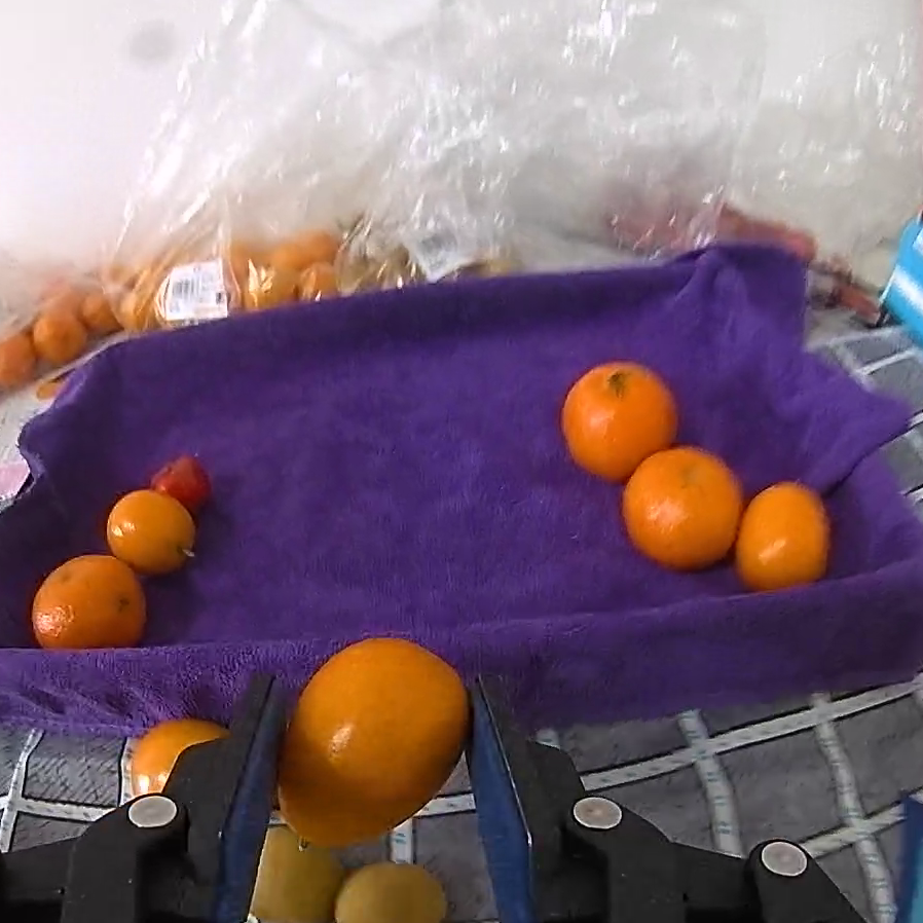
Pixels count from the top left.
1. If the small yellow fruit at pixel column 394, row 906 should be pushed away from the small red fruit at pixel column 183, row 479, do the fingers go on its right or left side in the camera image?
left
2. The small red fruit at pixel column 183, row 479 would fall on which page of a book spread, right or left, if the image is printed as-is?
left
